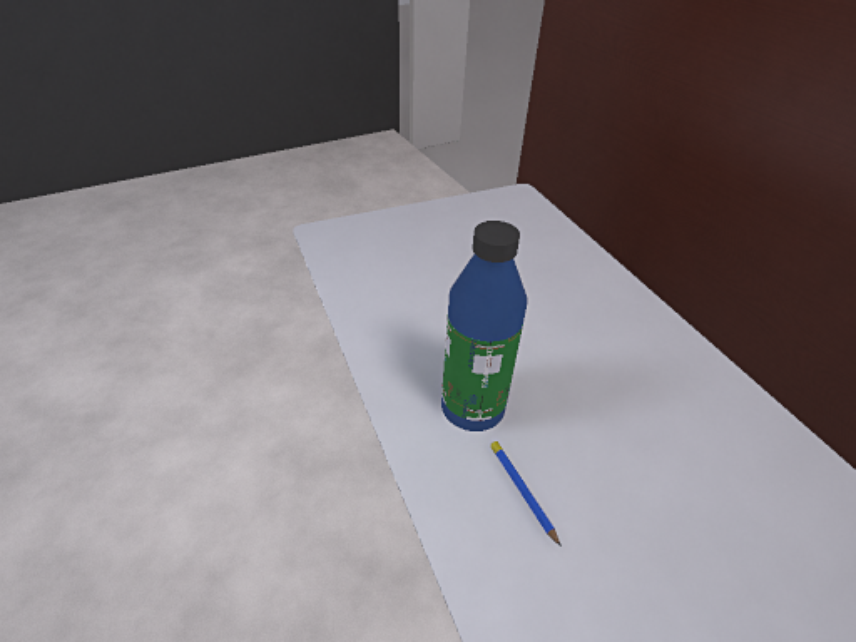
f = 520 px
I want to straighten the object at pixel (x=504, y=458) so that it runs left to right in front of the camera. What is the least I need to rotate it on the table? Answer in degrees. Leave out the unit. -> 65
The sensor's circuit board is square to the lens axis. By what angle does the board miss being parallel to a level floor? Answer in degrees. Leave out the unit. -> 48
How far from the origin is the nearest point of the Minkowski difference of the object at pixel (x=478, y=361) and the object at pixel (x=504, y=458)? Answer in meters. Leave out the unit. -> 0.016
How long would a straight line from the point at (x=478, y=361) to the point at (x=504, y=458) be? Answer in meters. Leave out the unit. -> 0.087
